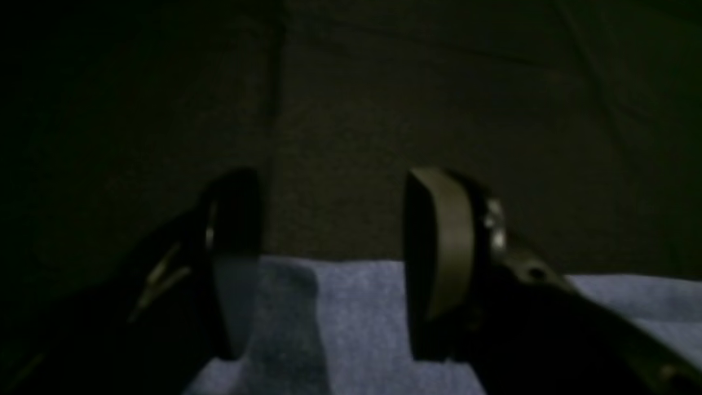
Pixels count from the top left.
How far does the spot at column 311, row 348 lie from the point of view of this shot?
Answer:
About 137 mm.
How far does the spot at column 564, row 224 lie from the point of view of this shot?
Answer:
About 243 mm.
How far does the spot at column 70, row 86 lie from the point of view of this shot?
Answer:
About 204 mm.
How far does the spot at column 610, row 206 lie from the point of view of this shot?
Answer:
About 260 mm.
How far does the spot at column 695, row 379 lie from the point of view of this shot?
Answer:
About 56 mm.
